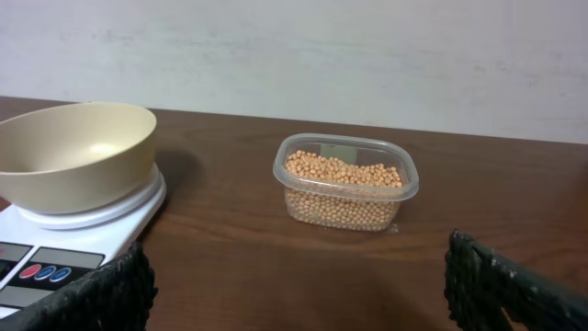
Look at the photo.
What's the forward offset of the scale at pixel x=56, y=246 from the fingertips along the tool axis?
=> about 148mm
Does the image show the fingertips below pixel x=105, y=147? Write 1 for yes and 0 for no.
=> 1
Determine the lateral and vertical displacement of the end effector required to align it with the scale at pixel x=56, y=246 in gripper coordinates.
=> 223mm to the left, then 116mm down
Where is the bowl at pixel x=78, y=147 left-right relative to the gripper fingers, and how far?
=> 270mm to the left
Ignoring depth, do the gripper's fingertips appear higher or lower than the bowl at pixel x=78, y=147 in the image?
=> lower
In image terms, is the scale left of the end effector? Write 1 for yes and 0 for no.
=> 1
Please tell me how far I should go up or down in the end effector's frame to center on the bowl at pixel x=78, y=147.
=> 65mm down
